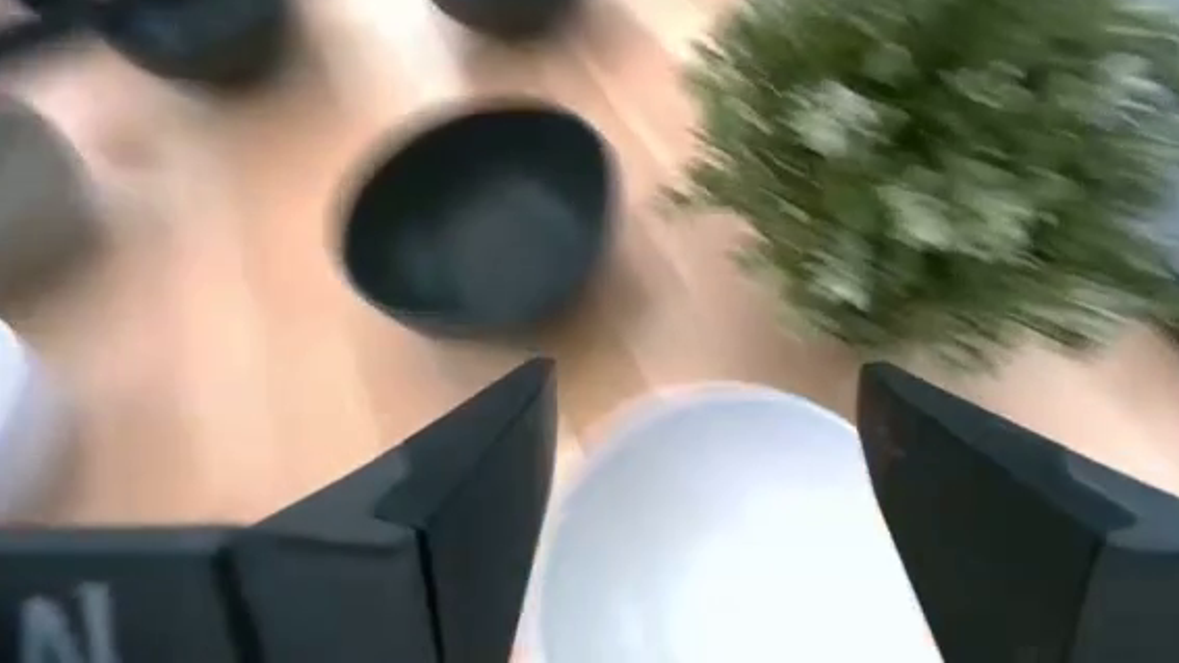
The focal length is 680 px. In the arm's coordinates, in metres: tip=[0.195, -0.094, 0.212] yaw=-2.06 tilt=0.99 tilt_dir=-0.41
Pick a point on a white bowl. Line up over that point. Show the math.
White bowl: at (720, 560)
Where the gripper would land: (721, 632)
Error right in the image ≈ 0.002 m
Error up in the image ≈ 0.028 m
Image right, in the arm's axes = (cos(yaw), sin(yaw)) = (cos(-2.06), sin(-2.06)) = (-0.470, -0.883)
Image up, in the arm's axes = (-sin(yaw), cos(yaw)) = (0.883, -0.470)
Move = error right × image right + error up × image up = 0.002 × (-0.470, -0.883) + 0.028 × (0.883, -0.470) = (0.024, -0.015) m
New position = tip + move = (0.195, -0.094) + (0.024, -0.015) = (0.219, -0.109) m
Length of the move = √(0.024² + (-0.015)²) = 0.028 m
Lined up before the move (within 0.02 m)? 0.028 ≥ 0.02, so no
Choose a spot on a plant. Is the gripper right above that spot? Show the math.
Plant: at (953, 80)
Where the gripper would land: (721, 632)
Error right in the image ≈ 0.080 m
Error up in the image ≈ 0.120 m
Image right, in the arm's axes = (cos(yaw), sin(yaw)) = (cos(-2.06), sin(-2.06)) = (-0.470, -0.883)
Image up, in the arm's axes = (-sin(yaw), cos(yaw)) = (0.883, -0.470)
Move = error right × image right + error up × image up = 0.080 × (-0.470, -0.883) + 0.120 × (0.883, -0.470) = (0.068, -0.127) m
New position = tip + move = (0.195, -0.094) + (0.068, -0.127) = (0.263, -0.221) m
Length of the move = √(0.068² + (-0.127)²) = 0.144 m
Lined up (within 0.02 m)? 0.144 ≥ 0.02, so no
